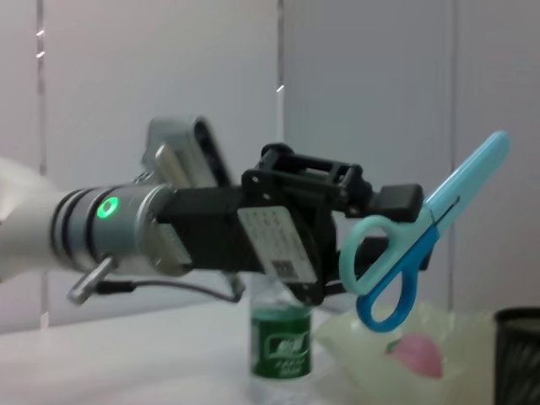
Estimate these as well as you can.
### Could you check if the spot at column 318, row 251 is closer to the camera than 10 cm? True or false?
False.

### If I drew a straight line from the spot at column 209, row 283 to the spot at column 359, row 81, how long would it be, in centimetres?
Approx. 42.5 cm.

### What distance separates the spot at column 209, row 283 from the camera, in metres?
Approx. 0.897 m.

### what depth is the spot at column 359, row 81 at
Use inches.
Approx. 29.5 in.

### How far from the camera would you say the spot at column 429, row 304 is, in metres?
Approx. 0.641 m.

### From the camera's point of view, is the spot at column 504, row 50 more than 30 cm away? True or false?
True.

